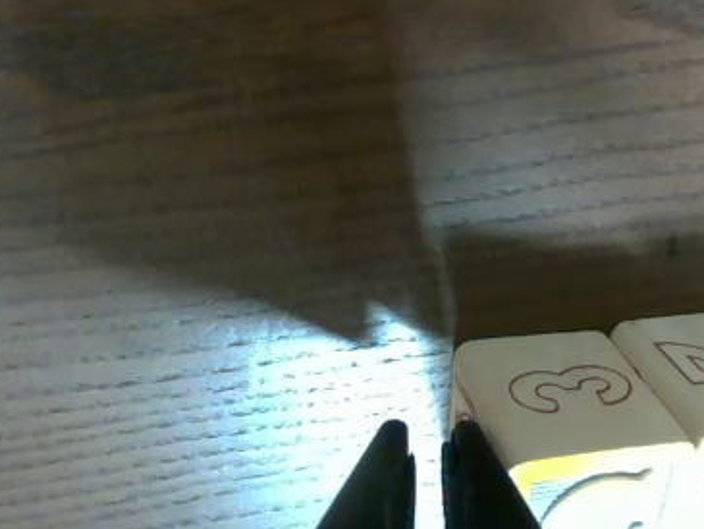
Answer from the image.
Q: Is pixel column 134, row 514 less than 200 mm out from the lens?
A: yes
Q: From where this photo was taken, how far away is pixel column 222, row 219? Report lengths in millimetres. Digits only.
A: 97
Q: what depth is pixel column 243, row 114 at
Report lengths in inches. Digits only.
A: 4
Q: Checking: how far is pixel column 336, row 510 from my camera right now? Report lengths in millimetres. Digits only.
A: 71
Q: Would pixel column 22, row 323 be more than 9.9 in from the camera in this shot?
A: no
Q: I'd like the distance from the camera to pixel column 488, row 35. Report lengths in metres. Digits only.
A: 0.09
